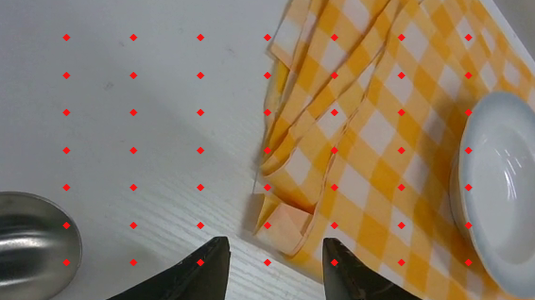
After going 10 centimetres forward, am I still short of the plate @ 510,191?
Yes.
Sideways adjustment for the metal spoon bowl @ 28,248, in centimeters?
Left: 9.6 centimetres.
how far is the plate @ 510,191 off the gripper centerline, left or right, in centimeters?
Right: 22.0 centimetres.
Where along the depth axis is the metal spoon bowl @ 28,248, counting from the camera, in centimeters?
14.0 centimetres.
